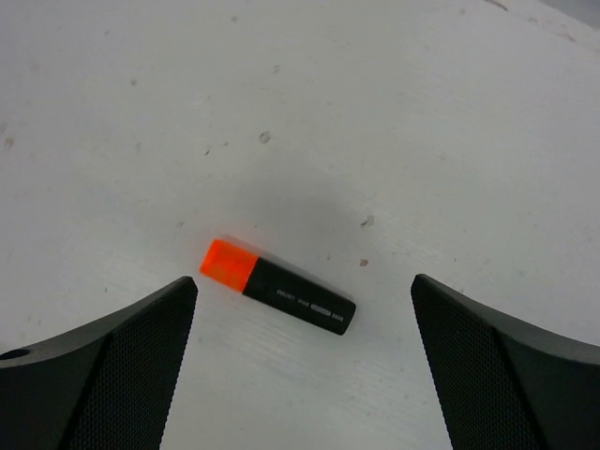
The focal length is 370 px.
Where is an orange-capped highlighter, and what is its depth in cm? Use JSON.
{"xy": [230, 264], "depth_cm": 23.8}
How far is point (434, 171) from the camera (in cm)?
24.8
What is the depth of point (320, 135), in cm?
24.9
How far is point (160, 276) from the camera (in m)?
0.26
